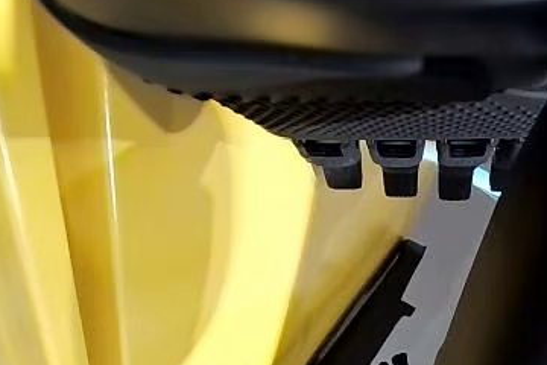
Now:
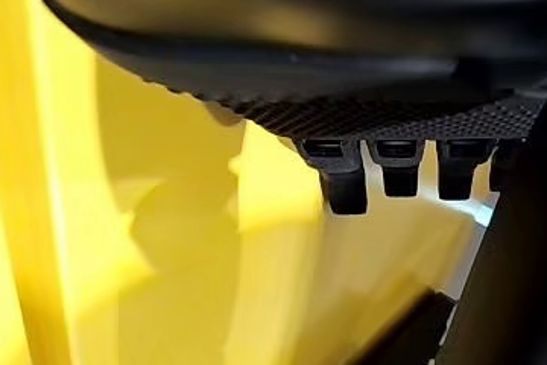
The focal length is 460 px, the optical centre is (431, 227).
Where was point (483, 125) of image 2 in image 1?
on the gripper
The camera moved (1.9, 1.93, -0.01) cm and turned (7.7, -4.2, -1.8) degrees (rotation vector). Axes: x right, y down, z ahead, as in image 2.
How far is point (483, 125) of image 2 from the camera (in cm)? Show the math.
In image 1: it moves with the camera, so can't triangulate
Depth by eye ≈ 9.5 cm
